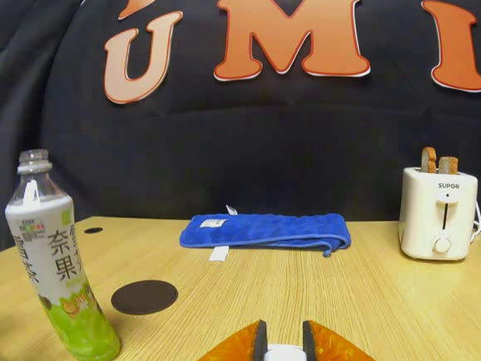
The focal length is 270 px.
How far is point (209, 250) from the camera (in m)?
0.495
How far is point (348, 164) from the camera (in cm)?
60.8
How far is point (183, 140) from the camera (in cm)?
64.3
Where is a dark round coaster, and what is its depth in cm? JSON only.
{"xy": [147, 297], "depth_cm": 30.3}
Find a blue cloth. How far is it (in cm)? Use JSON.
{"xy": [243, 230], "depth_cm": 53.4}
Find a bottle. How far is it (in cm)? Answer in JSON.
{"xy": [58, 264], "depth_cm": 12.0}
